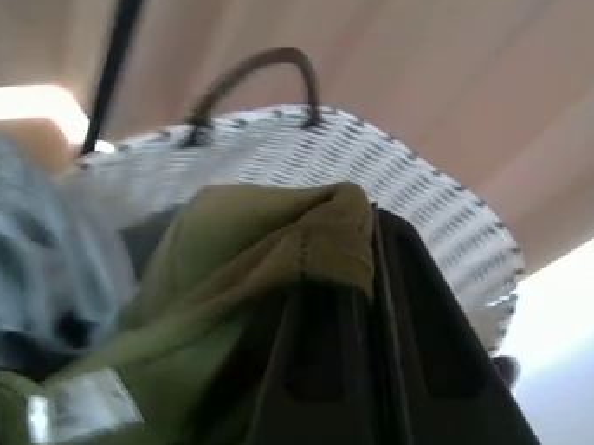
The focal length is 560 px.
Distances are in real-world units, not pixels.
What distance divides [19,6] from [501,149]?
2.315 feet

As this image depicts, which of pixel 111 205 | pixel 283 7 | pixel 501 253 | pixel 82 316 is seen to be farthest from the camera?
pixel 283 7

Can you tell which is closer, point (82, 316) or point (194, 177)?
point (82, 316)

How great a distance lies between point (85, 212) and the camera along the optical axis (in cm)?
35.4

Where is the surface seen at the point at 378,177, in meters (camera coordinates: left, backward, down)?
(-0.087, -0.589, -0.046)

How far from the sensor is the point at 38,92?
0.877 m

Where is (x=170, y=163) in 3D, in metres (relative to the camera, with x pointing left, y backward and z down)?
(0.102, -0.467, -0.048)

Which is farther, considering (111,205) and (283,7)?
(283,7)

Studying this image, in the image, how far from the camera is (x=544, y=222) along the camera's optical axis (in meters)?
0.861

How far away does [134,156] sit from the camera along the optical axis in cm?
42.2

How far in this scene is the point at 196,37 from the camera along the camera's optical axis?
80.6 centimetres

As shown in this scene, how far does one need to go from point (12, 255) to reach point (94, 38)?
0.600m

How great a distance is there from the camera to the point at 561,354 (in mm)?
813

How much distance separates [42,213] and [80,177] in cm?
7.9

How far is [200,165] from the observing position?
1.656ft

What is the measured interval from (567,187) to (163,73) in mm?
622

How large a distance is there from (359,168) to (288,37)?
283 mm

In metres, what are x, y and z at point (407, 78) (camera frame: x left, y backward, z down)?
(-0.155, -0.778, -0.197)

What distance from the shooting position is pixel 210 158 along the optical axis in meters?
0.502

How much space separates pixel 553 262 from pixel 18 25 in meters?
0.868

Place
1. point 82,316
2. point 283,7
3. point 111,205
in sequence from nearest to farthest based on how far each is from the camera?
point 82,316
point 111,205
point 283,7

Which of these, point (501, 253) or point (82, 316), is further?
point (501, 253)

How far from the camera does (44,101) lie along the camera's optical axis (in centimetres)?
87.2
